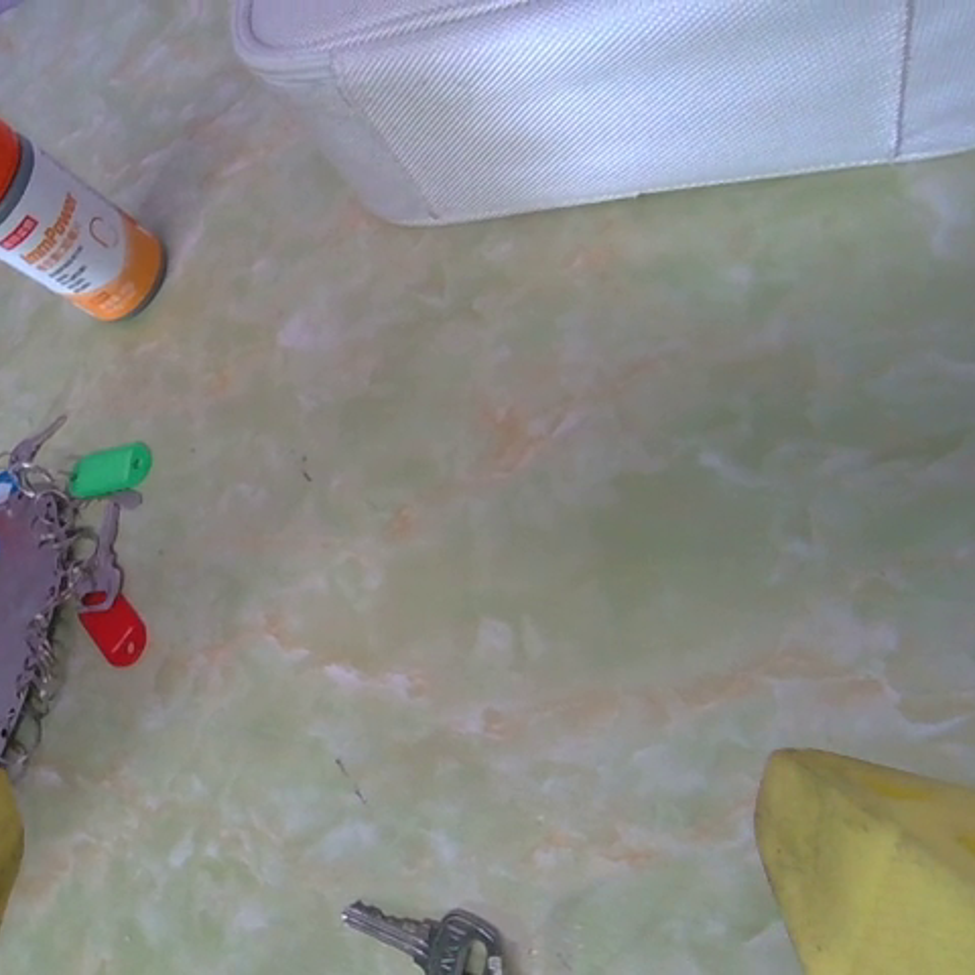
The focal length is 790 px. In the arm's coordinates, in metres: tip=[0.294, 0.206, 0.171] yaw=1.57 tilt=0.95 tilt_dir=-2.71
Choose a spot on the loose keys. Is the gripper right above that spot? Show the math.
Loose keys: at (427, 939)
Going straight down, the gripper lands at: (672, 805)
Offset right in the picture ≈ -0.078 m
Offset up in the picture ≈ -0.036 m
Picture right, in the arm's axes = (cos(yaw), sin(yaw)) = (cos(1.57), sin(1.57)) = (0.001, 1.000)
Picture up, in the arm's axes = (-sin(yaw), cos(yaw)) = (-1.000, 0.001)
Move = offset right × picture right + offset up × picture up = -0.078 × (0.001, 1.000) + (-0.036) × (-1.000, 0.001) = (0.036, -0.078) m
New position = tip + move = (0.294, 0.206) + (0.036, -0.078) = (0.330, 0.128) m
Distance to move = √(0.036² + (-0.078)²) = 0.086 m
Lined up (within 0.02 m)? 0.086 ≥ 0.02, so no
